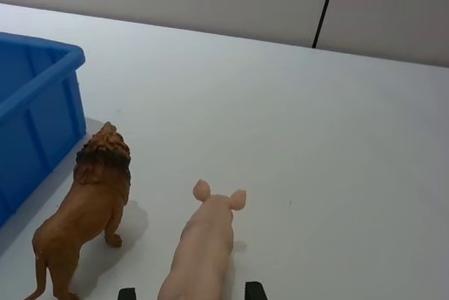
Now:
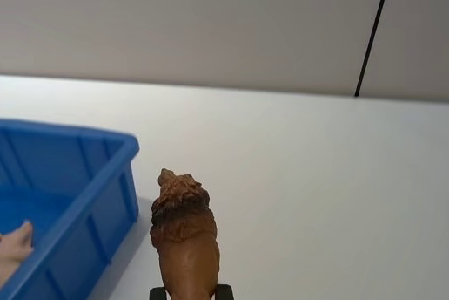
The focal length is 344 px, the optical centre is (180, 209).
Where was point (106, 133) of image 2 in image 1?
[54, 44]
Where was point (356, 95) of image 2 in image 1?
[313, 46]
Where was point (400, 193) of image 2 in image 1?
[335, 131]
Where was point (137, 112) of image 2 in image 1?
[99, 44]
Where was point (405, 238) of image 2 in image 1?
[330, 167]
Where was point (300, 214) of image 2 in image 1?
[240, 142]
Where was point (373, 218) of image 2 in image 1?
[306, 150]
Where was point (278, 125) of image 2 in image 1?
[235, 66]
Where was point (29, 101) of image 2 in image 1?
out of view
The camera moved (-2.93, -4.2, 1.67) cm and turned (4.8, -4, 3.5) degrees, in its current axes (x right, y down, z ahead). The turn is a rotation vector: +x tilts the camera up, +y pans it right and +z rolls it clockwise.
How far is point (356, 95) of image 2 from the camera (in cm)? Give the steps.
Same point in image 1: (313, 46)
Lens distortion: small
Corrected for the turn = (313, 46) rotated by (-4.8, 4, -3.5) degrees = (327, 68)
Parallax in x = 327 − 356 = -29 px
Pixels from centre = 327 − 180 = 147 px
Depth = (focal length × move right − pixels from centre × move ahead) / parallax = (344 × (-2.93) − 147 × 1.67) / (-29) = (-1007.92 − 245.49) / (-29) = -1253.41 / (-29) = 43.2 cm
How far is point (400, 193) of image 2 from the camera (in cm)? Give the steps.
Same point in image 1: (335, 131)
Lens distortion: small
Corrected for the turn = (335, 131) rotated by (-4.8, 4, -3.5) degrees = (358, 149)
Parallax in y = 149 − 193 = -44 px
Pixels from centre = 149 − 209 = -60 px
Depth = (focal length × move down − pixels from centre × move ahead) / parallax = (344 × (-4.2) − (-60) × 1.67) / (-44) = (-1444.8 − (-100.2)) / (-44) = -1344.6 / (-44) = 30.6 cm
